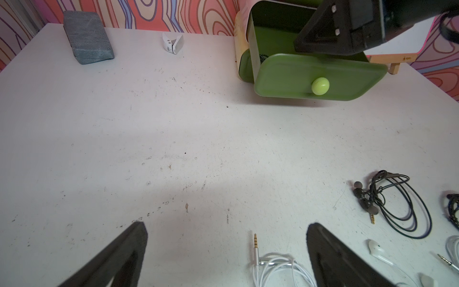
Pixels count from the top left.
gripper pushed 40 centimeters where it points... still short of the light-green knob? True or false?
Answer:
false
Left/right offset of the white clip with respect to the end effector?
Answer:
Probably 14.1 centimeters to the left.
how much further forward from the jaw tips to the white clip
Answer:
Roughly 39.0 centimeters ahead of the tips.
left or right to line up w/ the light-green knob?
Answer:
That's right.
